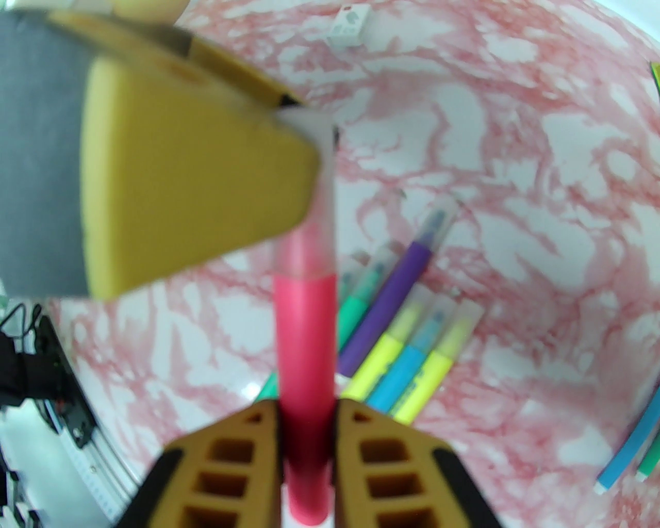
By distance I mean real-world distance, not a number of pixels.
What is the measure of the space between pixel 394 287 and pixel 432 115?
132mm

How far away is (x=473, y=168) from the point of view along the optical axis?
208 mm

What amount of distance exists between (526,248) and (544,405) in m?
0.099

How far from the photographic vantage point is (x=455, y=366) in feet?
0.601

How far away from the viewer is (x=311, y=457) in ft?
0.262

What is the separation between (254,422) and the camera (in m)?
0.075

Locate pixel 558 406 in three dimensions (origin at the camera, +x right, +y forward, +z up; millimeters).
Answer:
(152, 147, -96)

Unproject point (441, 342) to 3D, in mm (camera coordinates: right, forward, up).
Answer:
(76, 182, -53)

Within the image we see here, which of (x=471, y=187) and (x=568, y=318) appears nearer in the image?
(x=568, y=318)

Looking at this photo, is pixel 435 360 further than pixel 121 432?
No

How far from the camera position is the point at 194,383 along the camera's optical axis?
0.251 meters

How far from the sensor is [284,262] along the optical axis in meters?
0.072

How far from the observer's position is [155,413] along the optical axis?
0.260m

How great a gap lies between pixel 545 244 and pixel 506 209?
0.117 ft

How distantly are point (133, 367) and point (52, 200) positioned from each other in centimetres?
30.9

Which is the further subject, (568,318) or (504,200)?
(504,200)

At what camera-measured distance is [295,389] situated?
0.076 m

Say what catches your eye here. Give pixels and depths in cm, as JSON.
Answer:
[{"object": "slim pink felt-tip pen", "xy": [304, 335], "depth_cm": 7.4}]
